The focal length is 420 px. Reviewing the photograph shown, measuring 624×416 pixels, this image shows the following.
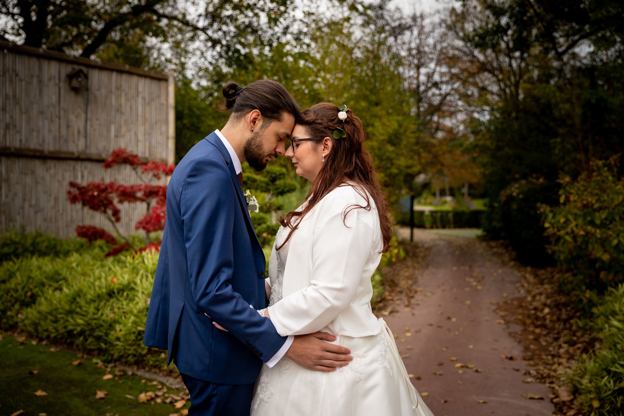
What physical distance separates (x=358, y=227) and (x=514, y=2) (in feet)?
33.7

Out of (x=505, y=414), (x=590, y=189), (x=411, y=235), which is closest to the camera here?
(x=505, y=414)

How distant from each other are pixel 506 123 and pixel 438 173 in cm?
1386

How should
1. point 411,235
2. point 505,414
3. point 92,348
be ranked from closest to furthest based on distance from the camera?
point 505,414 → point 92,348 → point 411,235

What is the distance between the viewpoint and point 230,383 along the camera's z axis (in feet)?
6.01

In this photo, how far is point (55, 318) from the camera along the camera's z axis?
5.06 metres

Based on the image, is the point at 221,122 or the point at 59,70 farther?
the point at 221,122

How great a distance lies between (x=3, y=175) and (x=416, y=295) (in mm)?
7850

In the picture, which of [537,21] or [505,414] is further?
[537,21]

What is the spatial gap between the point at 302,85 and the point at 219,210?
7594 mm

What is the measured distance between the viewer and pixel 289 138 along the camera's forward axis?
220 centimetres

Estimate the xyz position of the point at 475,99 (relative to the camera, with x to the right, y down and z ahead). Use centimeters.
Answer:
(682, -449, 1764)

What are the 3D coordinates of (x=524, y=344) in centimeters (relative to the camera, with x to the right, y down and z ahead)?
(287, 185, 573)

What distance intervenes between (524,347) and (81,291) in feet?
18.9

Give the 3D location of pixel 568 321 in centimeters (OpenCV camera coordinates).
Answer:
(382, 170, 632)

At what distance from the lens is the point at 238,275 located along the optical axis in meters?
1.88

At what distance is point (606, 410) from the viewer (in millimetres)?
3525

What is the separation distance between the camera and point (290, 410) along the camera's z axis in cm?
188

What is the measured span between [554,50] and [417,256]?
6.54 meters

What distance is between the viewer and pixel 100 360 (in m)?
4.58

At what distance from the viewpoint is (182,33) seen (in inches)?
520

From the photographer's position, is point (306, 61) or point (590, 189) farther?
point (306, 61)

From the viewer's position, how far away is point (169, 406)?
12.6 feet
